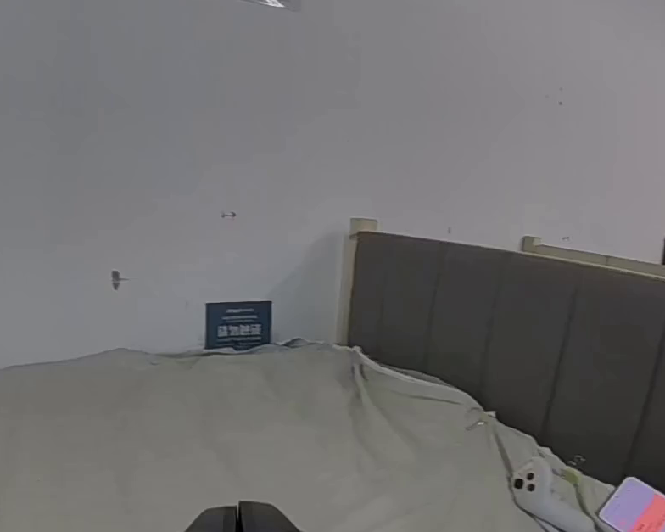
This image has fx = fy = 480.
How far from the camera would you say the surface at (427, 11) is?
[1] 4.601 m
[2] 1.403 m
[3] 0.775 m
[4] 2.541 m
[2]
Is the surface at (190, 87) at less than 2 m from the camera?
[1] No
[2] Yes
[2]
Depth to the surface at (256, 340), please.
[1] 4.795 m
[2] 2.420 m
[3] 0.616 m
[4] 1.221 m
[4]
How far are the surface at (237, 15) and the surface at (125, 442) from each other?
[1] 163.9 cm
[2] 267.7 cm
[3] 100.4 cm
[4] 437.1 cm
[3]
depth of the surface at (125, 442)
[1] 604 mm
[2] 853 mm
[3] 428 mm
[1]
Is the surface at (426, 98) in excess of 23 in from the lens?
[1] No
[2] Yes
[2]
